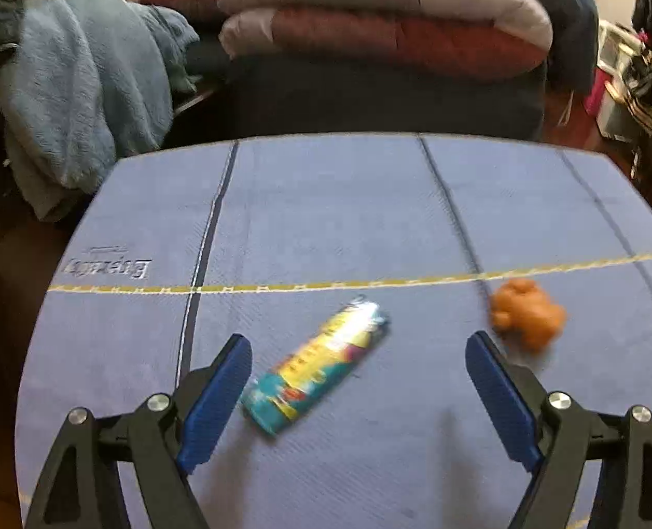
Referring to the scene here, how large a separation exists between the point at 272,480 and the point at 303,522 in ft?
0.08

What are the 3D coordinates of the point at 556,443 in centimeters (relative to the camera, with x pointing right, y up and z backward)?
(5.1, -4.3, -5.0)

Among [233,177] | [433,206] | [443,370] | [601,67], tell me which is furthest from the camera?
[601,67]

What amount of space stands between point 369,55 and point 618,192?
369mm

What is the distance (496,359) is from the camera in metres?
0.09

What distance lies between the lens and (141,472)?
0.165 ft

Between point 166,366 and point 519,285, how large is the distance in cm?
19.0

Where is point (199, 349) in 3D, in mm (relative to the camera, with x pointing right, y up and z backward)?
(-67, -45, -154)

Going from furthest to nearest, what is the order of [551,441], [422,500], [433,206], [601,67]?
[601,67] → [433,206] → [422,500] → [551,441]

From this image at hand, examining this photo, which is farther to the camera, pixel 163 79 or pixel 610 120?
pixel 610 120

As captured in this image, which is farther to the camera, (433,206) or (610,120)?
(610,120)

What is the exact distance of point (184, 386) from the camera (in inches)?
3.34

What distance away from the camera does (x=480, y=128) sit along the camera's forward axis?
1.218ft

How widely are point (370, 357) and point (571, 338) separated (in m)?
0.12

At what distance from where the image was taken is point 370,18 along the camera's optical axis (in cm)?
34.9

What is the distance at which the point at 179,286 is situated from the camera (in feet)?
0.58

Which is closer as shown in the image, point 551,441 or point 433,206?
point 551,441

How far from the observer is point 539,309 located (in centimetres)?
13.3

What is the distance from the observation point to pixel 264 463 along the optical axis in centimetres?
12.0

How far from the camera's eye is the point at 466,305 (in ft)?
0.54

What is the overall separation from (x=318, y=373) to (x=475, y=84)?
408 millimetres

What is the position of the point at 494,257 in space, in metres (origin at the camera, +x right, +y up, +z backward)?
(0.106, 0.004, -0.183)

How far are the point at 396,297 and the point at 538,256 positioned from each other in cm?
10.8
